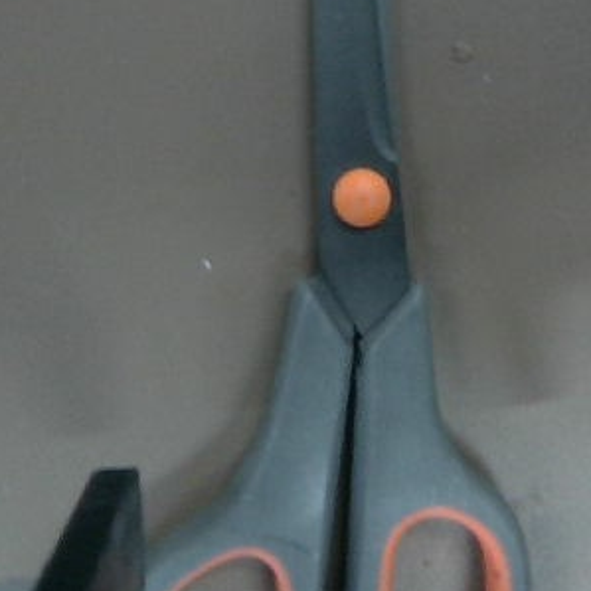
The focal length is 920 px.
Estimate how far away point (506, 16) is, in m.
0.167
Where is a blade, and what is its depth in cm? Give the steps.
Location: (360, 261)
Opposite edges: (312, 26), (383, 21)
Apparent span = √((383 - 312)² + (26 - 21)²) = 71 px
Real span ≈ 1.3 cm
Distance from the camera = focal length · real span / apparent span = 920 · 1.3 / 71 = 16.8 cm
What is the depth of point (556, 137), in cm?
16.9
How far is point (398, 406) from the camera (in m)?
0.163
